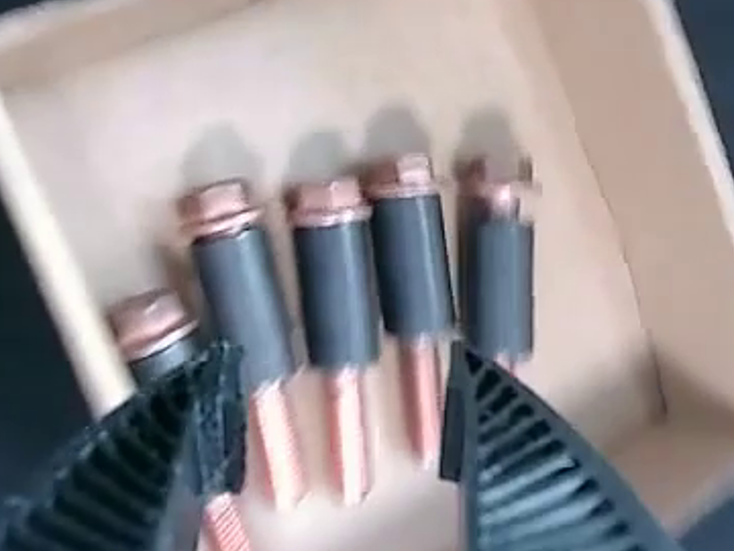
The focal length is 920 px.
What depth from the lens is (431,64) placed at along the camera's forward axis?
23.7 cm

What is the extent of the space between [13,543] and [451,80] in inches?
6.97

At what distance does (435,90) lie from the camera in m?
0.238

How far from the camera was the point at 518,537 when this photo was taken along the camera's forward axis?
0.094 metres

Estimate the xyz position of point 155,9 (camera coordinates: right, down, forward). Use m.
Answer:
(-0.043, -0.054, 0.182)

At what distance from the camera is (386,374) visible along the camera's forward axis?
23.8cm

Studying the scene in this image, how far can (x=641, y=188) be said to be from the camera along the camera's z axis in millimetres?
242

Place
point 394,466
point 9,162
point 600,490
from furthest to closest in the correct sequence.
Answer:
point 394,466
point 9,162
point 600,490

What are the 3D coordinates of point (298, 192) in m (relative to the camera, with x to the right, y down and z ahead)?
(-0.016, -0.020, 0.219)

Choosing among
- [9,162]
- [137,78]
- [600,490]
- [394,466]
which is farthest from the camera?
[394,466]

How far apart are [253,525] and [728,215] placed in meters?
0.138

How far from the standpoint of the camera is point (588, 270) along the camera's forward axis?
0.259m

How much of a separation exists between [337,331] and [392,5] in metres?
0.084

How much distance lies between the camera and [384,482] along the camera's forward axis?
9.42 inches

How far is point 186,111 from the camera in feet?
0.699

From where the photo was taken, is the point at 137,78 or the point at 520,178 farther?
the point at 520,178

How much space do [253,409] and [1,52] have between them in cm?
9.8

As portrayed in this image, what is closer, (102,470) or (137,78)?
(102,470)

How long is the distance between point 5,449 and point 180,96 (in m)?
0.089

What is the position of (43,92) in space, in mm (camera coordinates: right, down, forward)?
(-72, -40, 200)

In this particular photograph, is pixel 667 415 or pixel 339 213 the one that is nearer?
pixel 339 213

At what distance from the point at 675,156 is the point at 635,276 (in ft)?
0.139

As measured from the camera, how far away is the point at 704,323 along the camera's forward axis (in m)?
0.246
